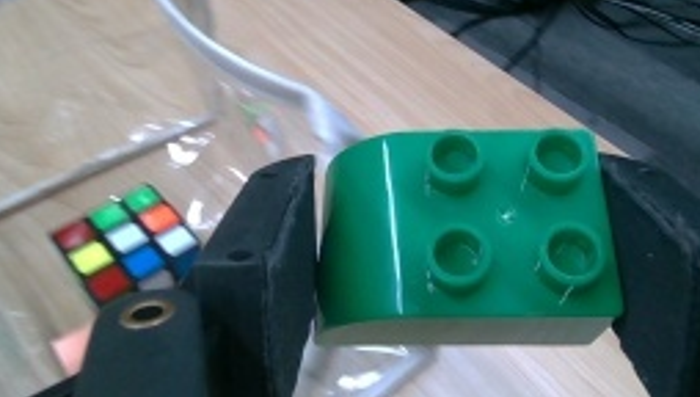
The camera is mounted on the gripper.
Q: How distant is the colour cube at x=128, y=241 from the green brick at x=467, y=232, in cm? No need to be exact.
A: My estimate is 26 centimetres.
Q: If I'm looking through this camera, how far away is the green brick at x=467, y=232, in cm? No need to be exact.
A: Close to 8 centimetres.
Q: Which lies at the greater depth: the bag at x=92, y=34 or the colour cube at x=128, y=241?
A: It would be the bag.
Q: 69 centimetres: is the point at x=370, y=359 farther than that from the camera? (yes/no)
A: No.
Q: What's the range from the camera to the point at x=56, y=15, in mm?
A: I'd say 540 millimetres.
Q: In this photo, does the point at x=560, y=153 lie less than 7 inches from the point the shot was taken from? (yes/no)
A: Yes.
